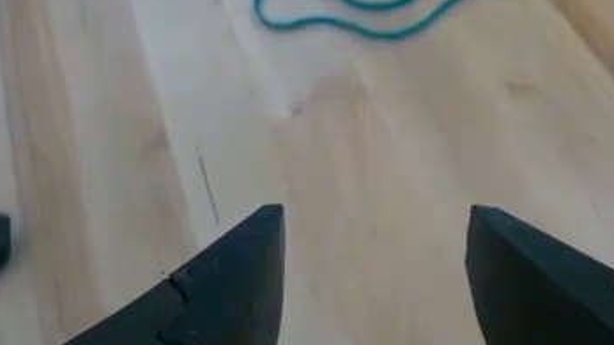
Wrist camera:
Q1. Tell me: the spot at [36, 301] or the spot at [133, 27], which is nearer the camera?
A1. Weighing the spot at [36, 301] against the spot at [133, 27] for camera distance, the nearer is the spot at [36, 301].

Q2. Tell me: the spot at [84, 276] or the spot at [514, 181], which is nearer the camera?
A2. Weighing the spot at [84, 276] against the spot at [514, 181] for camera distance, the nearer is the spot at [514, 181].

Q3. What depth does the camera see the spot at [606, 66] at in cm?
A3. The spot at [606, 66] lies at roughly 22cm from the camera.

Q4. How far does the camera sit from the spot at [174, 239] in cm?
A4. The spot at [174, 239] has a depth from the camera of 24cm.

Q5. Give an estimate of the distance between the spot at [606, 66] and the spot at [514, 181]. Answer in cm.
A5. Taking depth into account, the spot at [606, 66] and the spot at [514, 181] are 6cm apart.

Q6. Estimate depth: the spot at [446, 135]. Answer in cm.
A6. Looking through the camera, the spot at [446, 135] is about 23cm away.

